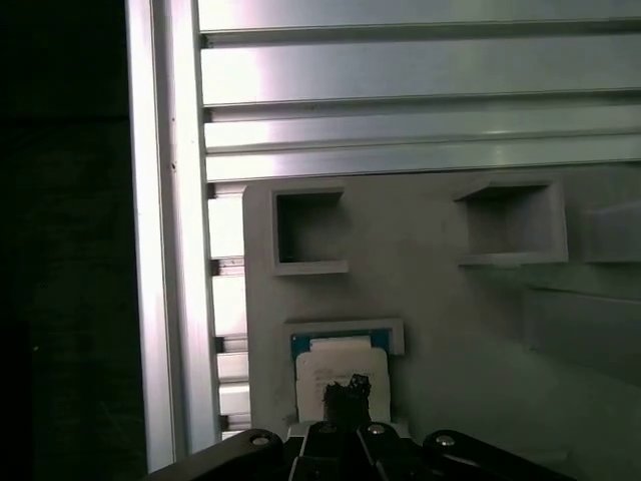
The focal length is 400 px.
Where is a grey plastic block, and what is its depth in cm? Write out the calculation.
Location: (515, 212)
Opposite edges: (466, 223), (564, 217)
Apparent size = √((564 - 466)² + (223 - 217)²) = 98 px
Actual size ≈ 4.7 cm
Depth = focal length · actual size / apparent size = 400 · 4.7 / 98 = 19.2 cm
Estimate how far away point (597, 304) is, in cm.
15.5
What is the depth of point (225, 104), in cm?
20.9
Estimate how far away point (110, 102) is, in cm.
102.9
